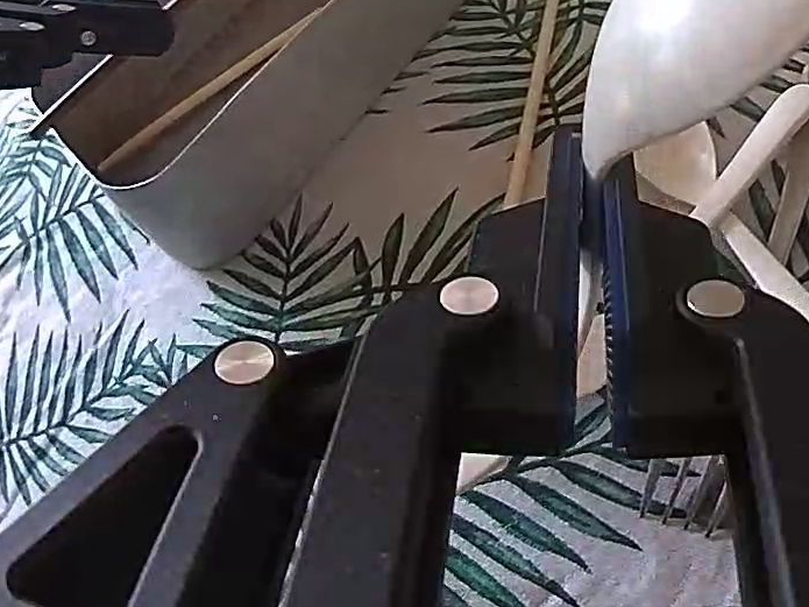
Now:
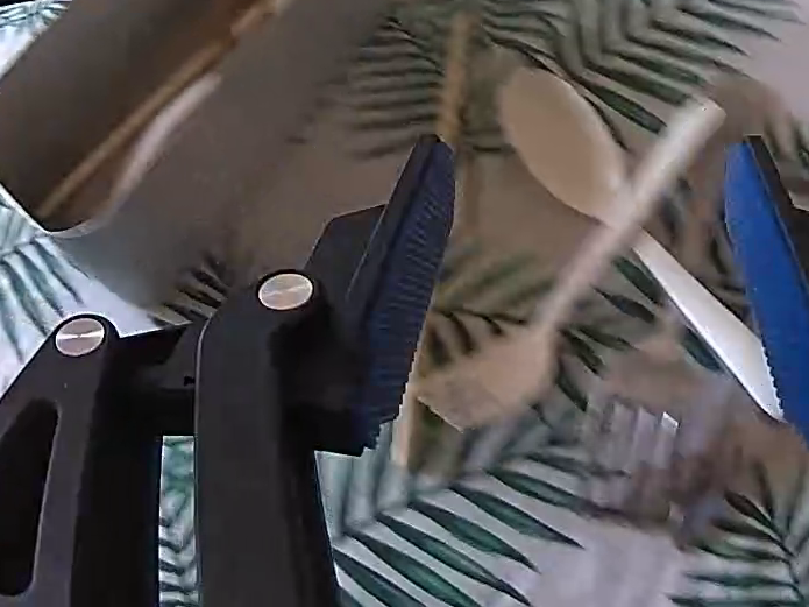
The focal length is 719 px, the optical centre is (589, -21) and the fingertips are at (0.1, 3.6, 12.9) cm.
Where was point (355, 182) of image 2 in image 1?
[435, 156]
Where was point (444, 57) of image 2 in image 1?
[533, 33]
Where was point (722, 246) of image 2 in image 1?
out of view
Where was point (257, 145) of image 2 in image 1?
[334, 114]
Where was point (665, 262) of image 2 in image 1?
[754, 249]
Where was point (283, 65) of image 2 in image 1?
[365, 37]
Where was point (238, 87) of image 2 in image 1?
[317, 58]
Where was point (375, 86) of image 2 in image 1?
[460, 60]
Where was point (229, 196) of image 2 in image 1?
[300, 164]
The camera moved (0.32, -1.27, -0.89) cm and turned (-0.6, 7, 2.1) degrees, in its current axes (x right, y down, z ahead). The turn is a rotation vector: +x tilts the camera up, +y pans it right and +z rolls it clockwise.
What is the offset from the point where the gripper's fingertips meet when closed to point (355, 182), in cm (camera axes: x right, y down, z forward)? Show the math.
In image 1: (435, 156)
Lens distortion: too large to triangulate
Depth ≈ 25.9 cm
Right of the camera ≈ -9.0 cm
Down from the camera ≈ 7.8 cm
From the fingertips = (right, down, depth) − fingertips = (-9.0, 7.8, 25.9) − (0.1, 3.6, 12.9) = (-9.1, 4.2, 13.0) cm
Between the fingers? no
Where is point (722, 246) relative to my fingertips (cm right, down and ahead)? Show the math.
In image 1: out of view, so can't triangulate
Depth ≈ 22.8 cm
Right of the camera ≈ 4.5 cm
Down from the camera ≈ 9.0 cm
From the fingertips = (right, down, depth) − fingertips = (4.5, 9.0, 22.8) − (0.1, 3.6, 12.9) = (4.4, 5.4, 9.9) cm
Between the fingers? no
